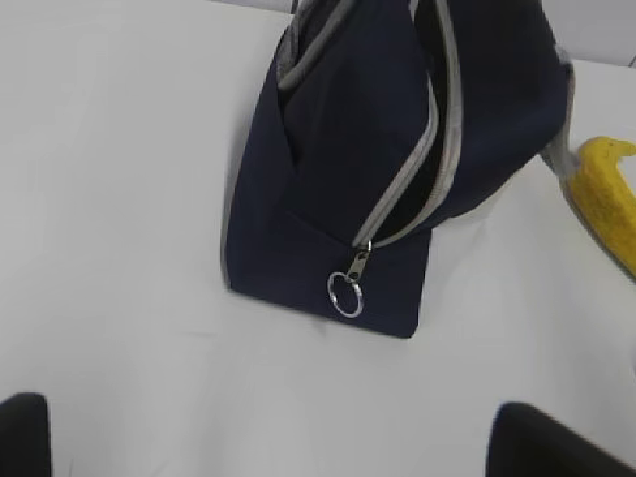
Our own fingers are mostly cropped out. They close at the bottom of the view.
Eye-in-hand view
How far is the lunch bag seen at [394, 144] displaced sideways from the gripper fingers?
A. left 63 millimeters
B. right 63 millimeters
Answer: B.
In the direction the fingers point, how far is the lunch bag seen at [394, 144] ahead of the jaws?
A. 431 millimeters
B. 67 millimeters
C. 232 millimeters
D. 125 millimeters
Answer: C.
